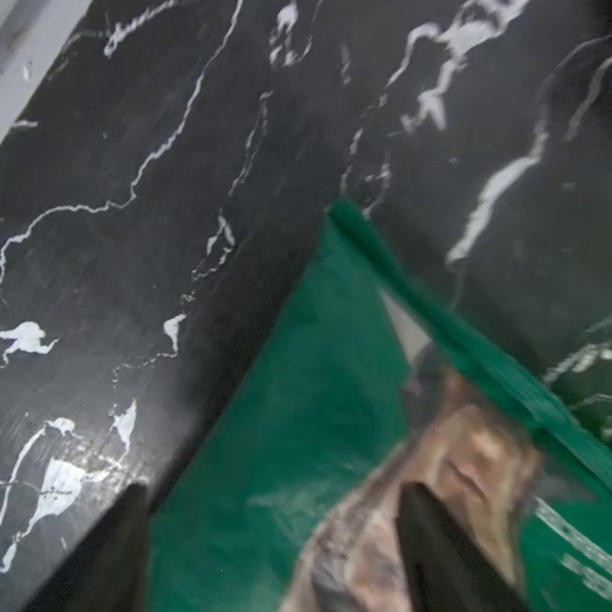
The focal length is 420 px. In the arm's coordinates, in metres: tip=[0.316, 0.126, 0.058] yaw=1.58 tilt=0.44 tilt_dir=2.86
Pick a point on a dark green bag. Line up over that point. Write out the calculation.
Dark green bag: at (536, 513)
Going straight down, the gripper lands at: (260, 414)
Error right in the picture: about 0.092 m
Error up in the picture: about -0.029 m
Picture right, in the arm's axes = (cos(yaw), sin(yaw)) = (cos(1.58), sin(1.58)) = (-0.009, 1.000)
Picture up, in the arm's axes = (-sin(yaw), cos(yaw)) = (-1.000, -0.009)
Move = error right * picture right + error up * picture up = 0.092 * (-0.009, 1.000) + (-0.029) * (-1.000, -0.009) = (0.028, 0.092) m
Goal = tip + move = (0.316, 0.126) + (0.028, 0.092) = (0.344, 0.218) m
Length of the move = sqrt(0.028^2 + 0.092^2) = 0.096 m
Already lined up (within 0.02 m)? 0.096 >= 0.02, so no
